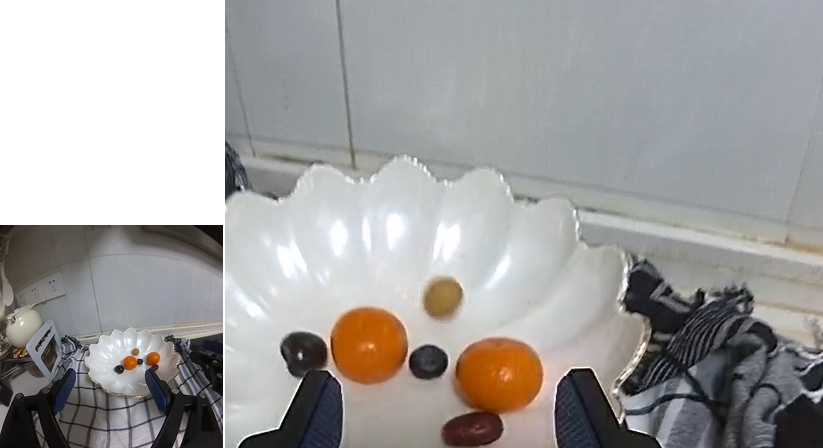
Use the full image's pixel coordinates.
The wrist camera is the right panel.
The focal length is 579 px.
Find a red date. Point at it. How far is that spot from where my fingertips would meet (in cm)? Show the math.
Where the fingertips would meet: pixel (452, 387), depth: about 12.9 cm
Red date: pixel (474, 429), depth: about 28.5 cm
Forward = object depth - fingertip depth = 28.5 - 12.9 = 15.6 cm
Right of the fingertips: about 1.2 cm
Down from the fingertips: about 6.7 cm
Straight-line distance = sqrt(forward^2 + right^2 + down^2) = sqrt(15.6^2 + 1.2^2 + 6.7^2) = 17.0 cm
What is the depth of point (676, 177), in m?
0.38
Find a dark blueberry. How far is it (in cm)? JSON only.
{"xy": [428, 362], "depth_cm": 32.9}
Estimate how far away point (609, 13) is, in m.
0.33
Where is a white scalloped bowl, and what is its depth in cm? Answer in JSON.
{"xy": [253, 296], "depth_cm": 36.6}
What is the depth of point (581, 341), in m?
0.32
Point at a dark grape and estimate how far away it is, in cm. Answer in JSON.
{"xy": [305, 350], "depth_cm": 32.2}
